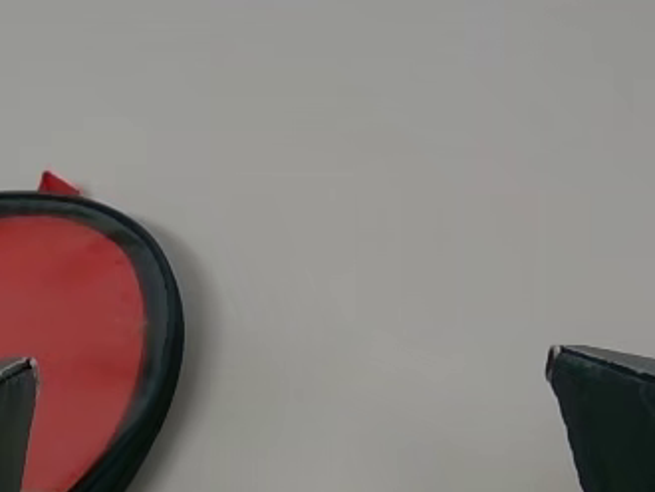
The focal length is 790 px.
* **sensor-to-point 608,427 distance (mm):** 94
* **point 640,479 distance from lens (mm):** 88
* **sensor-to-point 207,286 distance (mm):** 305
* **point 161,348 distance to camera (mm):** 277
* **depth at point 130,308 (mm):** 291
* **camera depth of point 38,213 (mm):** 328
